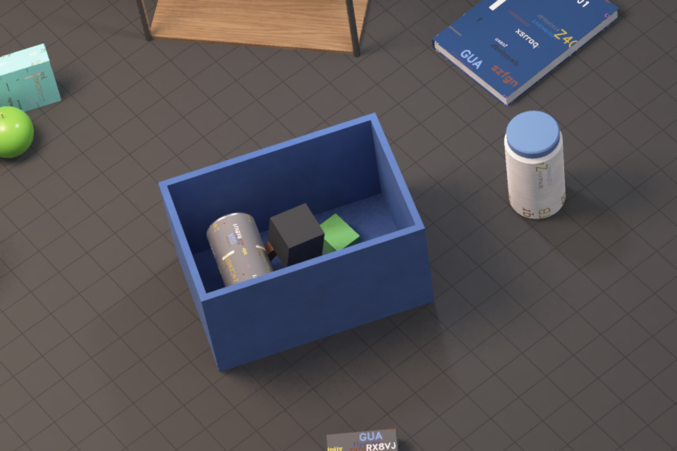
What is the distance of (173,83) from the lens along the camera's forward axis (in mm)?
3856

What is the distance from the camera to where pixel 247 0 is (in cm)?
392.2

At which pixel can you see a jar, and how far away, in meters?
(534, 165), 3.554 meters

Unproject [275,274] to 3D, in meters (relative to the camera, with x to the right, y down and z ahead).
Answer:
(-0.080, 0.062, 3.446)

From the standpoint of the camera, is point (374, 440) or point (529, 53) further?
point (529, 53)

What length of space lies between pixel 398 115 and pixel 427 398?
1.521 ft

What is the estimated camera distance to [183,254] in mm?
3507

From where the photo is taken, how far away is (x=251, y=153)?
3559 millimetres

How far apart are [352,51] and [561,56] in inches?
11.70

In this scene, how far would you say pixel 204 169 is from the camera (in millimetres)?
3552

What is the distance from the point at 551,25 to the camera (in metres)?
3.82

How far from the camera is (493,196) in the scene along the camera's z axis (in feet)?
12.11

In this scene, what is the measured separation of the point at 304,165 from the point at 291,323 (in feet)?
0.71

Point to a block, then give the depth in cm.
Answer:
[338, 235], 363.4 cm

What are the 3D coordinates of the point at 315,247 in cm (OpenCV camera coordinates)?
(-3.0, 2.9, 353.6)

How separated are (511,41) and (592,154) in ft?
0.71

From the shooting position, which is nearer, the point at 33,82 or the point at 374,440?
the point at 374,440

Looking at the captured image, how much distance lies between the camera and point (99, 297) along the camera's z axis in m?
3.66

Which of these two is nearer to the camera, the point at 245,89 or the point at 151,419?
the point at 151,419
